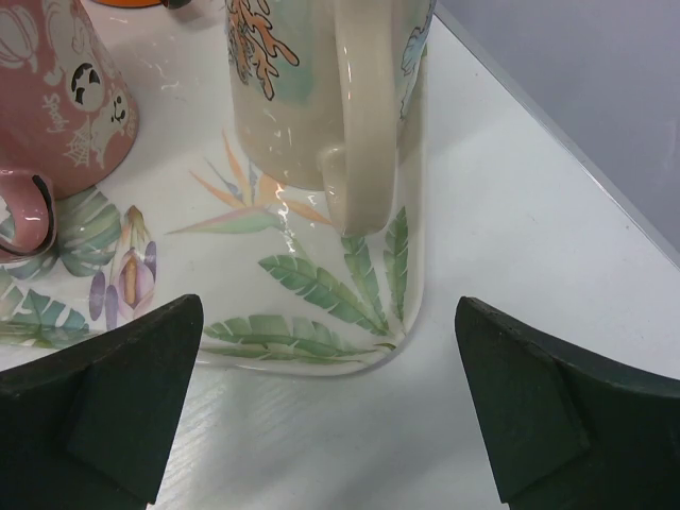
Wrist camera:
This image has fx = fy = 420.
Question: How is the handle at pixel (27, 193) positioned relative to the gripper's fingertips? Answer with x, y, z in cm, where the camera axes are x right, y down, z forward.
Answer: (-13.3, -4.5, 3.1)

